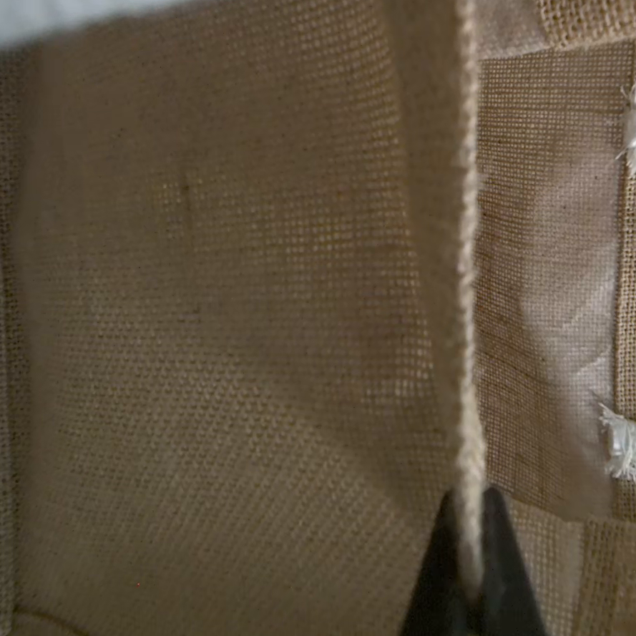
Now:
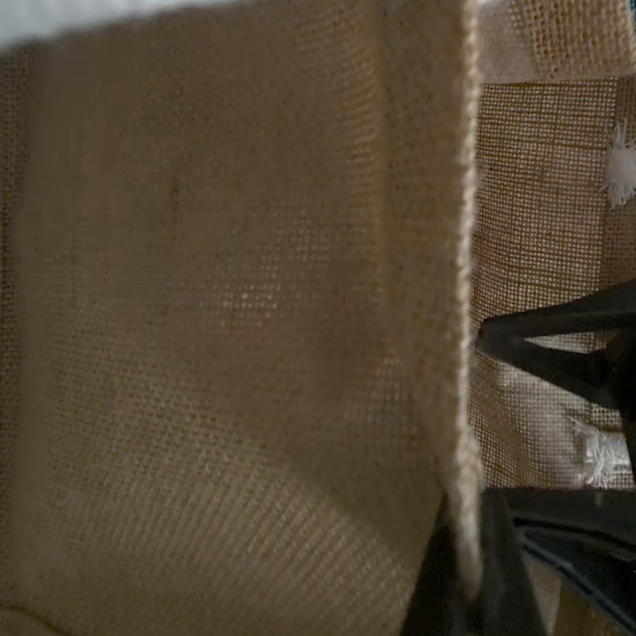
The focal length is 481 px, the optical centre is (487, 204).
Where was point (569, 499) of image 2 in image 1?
moved
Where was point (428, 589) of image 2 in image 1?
on the gripper
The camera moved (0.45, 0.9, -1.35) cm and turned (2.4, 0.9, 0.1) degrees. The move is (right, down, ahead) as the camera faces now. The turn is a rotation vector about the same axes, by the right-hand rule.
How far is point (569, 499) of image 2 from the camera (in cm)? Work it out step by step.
Match in image 1: it moved, so can't triangulate
Depth ≈ 13.7 cm
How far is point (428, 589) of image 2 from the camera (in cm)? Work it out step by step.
Match in image 1: it moves with the camera, so can't triangulate
Depth ≈ 6.7 cm
